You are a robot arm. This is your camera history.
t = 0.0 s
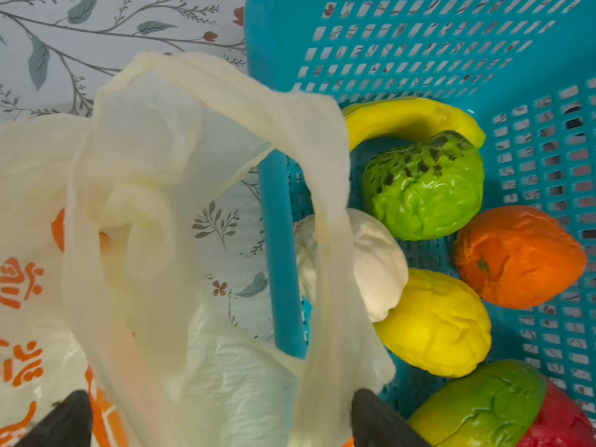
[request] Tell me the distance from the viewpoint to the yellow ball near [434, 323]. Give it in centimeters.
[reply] 21.4
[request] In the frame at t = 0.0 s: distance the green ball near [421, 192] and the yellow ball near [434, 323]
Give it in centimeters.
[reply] 8.0
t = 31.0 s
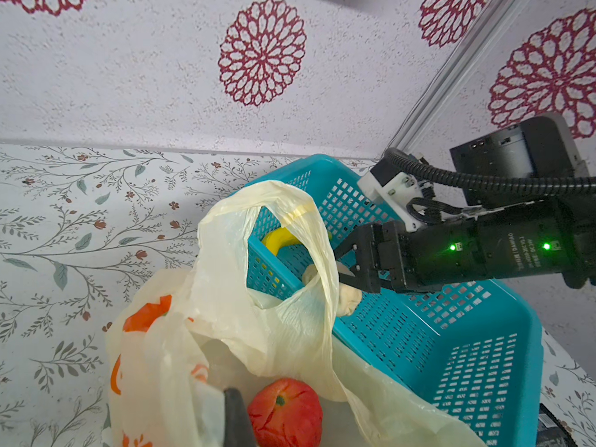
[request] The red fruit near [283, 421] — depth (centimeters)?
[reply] 24.8
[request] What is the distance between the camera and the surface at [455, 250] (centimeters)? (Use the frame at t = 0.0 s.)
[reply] 27.9
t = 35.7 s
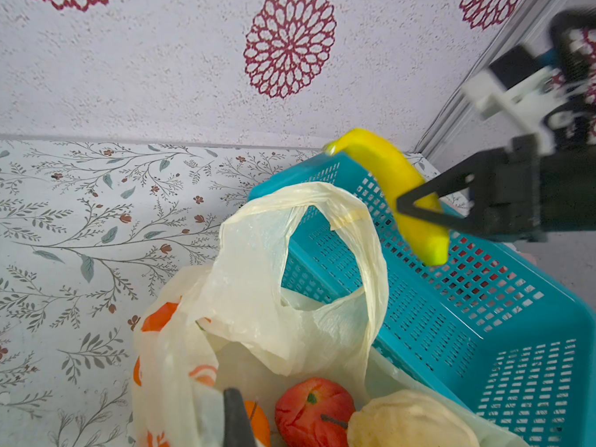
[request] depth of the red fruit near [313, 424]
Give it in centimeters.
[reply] 24.0
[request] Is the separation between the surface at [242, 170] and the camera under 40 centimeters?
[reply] no
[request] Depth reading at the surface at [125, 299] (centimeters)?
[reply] 29.6
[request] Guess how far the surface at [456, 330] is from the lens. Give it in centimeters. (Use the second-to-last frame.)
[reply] 49.1
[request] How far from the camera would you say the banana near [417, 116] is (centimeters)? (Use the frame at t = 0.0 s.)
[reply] 26.0
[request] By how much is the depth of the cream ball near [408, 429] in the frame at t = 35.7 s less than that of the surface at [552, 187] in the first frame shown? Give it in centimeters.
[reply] 6.2
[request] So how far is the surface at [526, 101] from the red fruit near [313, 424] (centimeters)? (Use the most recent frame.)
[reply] 29.0
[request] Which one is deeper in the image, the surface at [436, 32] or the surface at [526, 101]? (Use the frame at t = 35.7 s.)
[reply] surface at [436, 32]
